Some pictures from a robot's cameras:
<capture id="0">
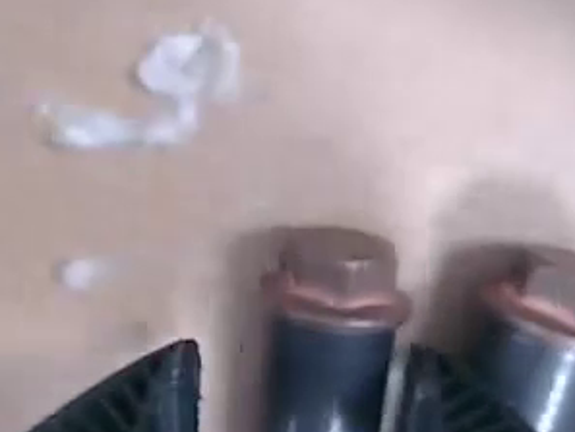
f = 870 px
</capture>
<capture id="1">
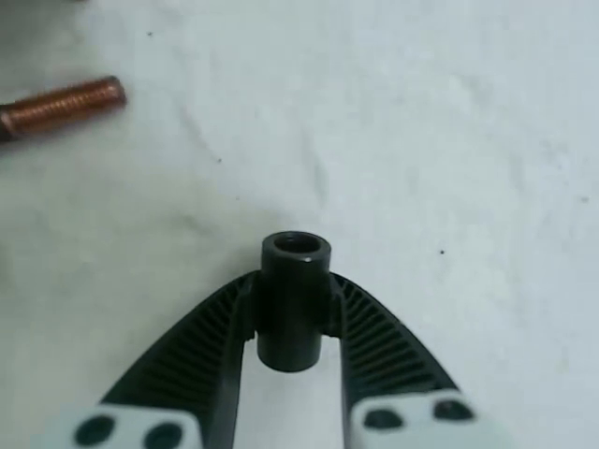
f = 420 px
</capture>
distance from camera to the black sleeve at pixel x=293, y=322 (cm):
12.2
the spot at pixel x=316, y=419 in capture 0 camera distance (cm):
13.0
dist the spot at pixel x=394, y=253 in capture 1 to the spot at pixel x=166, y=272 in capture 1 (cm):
7.4
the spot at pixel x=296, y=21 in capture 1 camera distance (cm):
13.0
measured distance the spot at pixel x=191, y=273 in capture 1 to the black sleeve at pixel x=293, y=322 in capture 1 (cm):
3.7
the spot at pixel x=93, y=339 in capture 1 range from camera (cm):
13.2
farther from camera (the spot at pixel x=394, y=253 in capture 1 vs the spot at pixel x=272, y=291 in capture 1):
spot at pixel x=394, y=253 in capture 1
